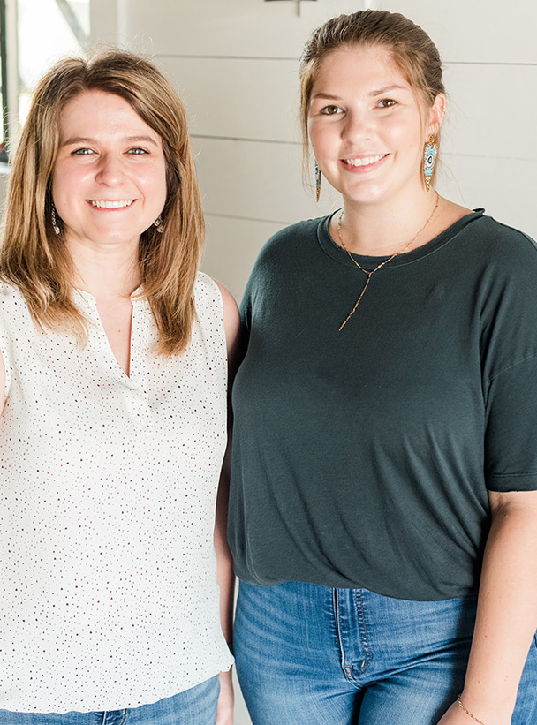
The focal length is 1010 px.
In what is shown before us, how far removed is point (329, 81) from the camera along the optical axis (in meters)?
1.50

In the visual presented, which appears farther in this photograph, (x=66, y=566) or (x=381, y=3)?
(x=381, y=3)

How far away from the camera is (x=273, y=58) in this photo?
2.08 meters

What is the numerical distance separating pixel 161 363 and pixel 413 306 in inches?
15.0

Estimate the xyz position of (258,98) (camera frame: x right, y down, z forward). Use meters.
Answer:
(-0.02, -0.56, 2.12)

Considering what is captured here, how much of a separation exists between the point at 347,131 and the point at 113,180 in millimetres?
348

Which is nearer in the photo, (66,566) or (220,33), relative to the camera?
(66,566)

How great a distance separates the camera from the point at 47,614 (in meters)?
1.39

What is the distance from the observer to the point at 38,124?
1.47m

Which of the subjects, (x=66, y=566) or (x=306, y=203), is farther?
(x=306, y=203)

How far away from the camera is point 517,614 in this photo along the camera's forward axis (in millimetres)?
1357

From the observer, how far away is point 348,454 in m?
1.45

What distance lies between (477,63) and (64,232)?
814 millimetres

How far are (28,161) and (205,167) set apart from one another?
2.67ft

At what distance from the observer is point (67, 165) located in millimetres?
1459

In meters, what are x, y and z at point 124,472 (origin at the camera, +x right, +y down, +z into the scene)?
(-0.20, 0.15, 1.40)

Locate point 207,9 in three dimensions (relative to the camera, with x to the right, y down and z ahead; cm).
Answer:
(-13, -76, 216)

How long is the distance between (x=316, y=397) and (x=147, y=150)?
17.7 inches

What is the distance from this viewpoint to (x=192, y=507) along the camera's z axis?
1.49m

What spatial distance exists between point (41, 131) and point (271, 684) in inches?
36.1

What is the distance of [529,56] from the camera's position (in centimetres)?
175
